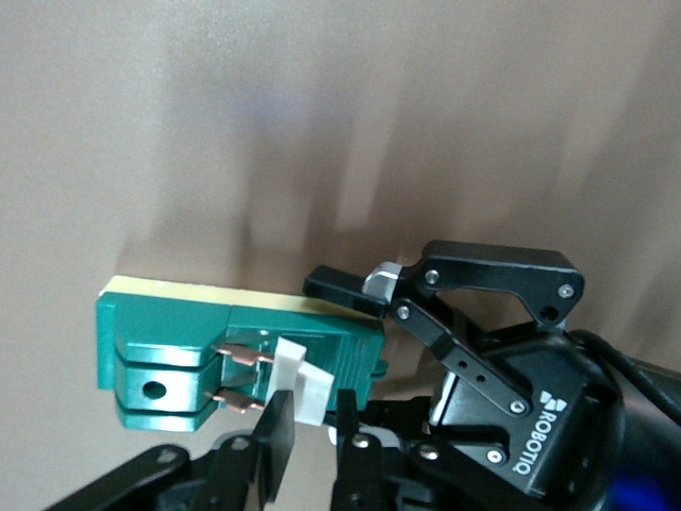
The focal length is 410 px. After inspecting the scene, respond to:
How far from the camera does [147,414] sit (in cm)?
15.3

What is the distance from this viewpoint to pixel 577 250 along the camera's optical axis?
0.683 ft

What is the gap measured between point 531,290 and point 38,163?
19.2cm

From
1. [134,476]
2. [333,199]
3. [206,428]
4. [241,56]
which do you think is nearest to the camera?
[134,476]

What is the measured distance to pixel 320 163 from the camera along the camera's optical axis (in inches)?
6.81

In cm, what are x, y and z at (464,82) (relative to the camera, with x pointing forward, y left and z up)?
(17.0, -5.0, 7.2)

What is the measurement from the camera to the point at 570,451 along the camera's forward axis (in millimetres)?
156

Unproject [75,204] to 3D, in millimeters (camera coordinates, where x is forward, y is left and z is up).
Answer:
(164, 108, 21)

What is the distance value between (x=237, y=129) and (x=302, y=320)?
8.2cm

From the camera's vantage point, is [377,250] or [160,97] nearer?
[160,97]

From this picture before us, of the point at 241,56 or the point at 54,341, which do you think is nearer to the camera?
the point at 241,56

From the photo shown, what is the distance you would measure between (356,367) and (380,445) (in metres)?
0.068

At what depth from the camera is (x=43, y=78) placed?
0.483 feet

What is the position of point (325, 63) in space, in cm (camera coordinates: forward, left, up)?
(15.9, 0.7, 7.5)

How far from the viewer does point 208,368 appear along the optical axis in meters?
0.155

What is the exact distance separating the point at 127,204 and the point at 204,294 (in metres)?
0.048

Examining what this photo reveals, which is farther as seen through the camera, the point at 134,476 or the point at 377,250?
the point at 377,250

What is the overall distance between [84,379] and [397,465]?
0.162 m

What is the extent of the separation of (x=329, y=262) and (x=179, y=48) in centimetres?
10.4

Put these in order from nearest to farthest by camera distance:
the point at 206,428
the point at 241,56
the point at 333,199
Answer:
the point at 241,56 → the point at 333,199 → the point at 206,428

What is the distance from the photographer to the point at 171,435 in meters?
0.213

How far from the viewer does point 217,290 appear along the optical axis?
182 millimetres

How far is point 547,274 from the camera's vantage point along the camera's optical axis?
0.145m
